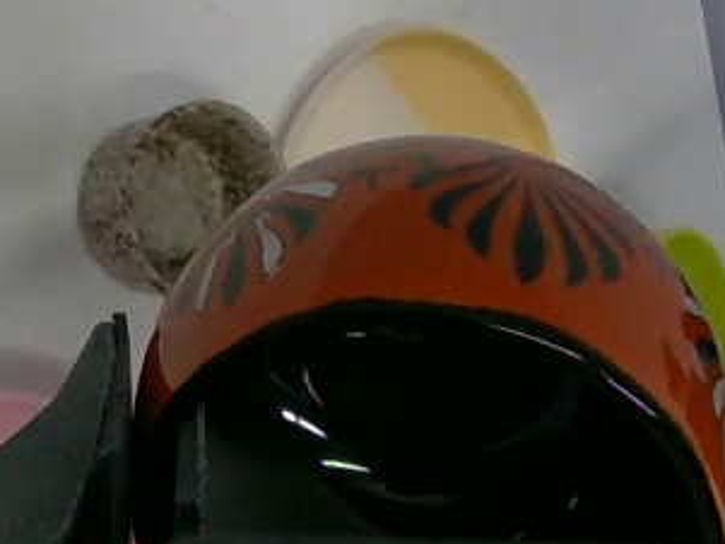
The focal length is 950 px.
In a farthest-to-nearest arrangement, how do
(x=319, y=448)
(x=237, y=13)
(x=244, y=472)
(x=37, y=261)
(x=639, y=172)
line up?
1. (x=639, y=172)
2. (x=237, y=13)
3. (x=37, y=261)
4. (x=319, y=448)
5. (x=244, y=472)

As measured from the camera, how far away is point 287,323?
0.342 feet

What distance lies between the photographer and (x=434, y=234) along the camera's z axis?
10.9 centimetres

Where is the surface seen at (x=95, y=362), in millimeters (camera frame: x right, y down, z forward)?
(-36, 12, 123)

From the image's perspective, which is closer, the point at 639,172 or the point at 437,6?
the point at 437,6

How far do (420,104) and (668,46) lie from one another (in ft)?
0.80

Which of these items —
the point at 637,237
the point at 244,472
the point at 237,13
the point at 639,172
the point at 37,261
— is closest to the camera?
the point at 244,472

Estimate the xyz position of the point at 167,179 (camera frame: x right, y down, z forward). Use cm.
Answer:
(-7.3, -3.5, 34.4)

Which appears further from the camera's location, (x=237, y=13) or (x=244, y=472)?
(x=237, y=13)

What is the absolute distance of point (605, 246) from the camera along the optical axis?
0.12m

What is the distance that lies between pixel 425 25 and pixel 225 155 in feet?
0.49

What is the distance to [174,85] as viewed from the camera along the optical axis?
1.155 ft

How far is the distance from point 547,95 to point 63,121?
290 mm

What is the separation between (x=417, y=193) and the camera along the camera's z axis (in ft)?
0.38

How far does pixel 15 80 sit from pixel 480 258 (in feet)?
0.81

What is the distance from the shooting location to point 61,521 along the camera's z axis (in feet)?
0.24

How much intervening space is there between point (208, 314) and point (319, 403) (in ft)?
0.12

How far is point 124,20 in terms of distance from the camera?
33.5 centimetres

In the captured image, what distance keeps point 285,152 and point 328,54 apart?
0.06 m

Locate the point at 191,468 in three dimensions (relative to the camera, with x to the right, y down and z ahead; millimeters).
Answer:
(-17, 19, 90)

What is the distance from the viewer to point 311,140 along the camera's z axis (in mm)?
395

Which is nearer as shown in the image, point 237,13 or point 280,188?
point 280,188

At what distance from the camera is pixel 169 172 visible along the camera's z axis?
34.5cm
